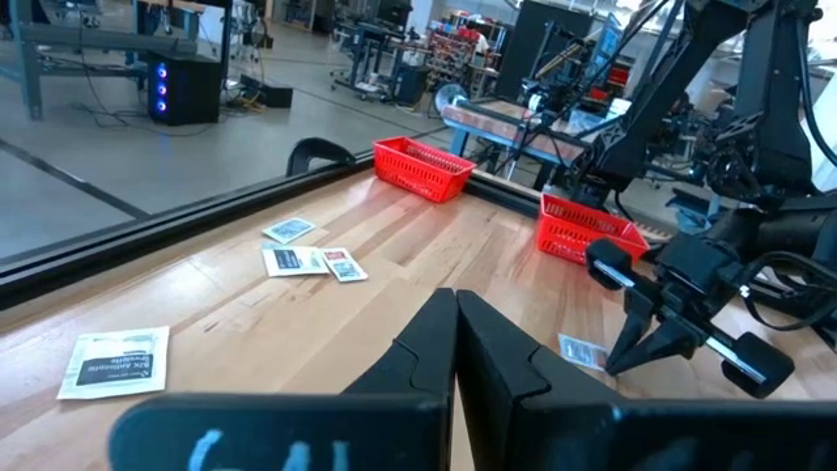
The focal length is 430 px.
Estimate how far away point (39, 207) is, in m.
1.637
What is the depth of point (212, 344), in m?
0.293
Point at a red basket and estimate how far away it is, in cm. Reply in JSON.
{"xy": [413, 165], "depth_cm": 66.0}
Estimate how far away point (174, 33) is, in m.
3.011
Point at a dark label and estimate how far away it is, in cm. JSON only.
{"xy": [102, 370], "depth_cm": 25.1}
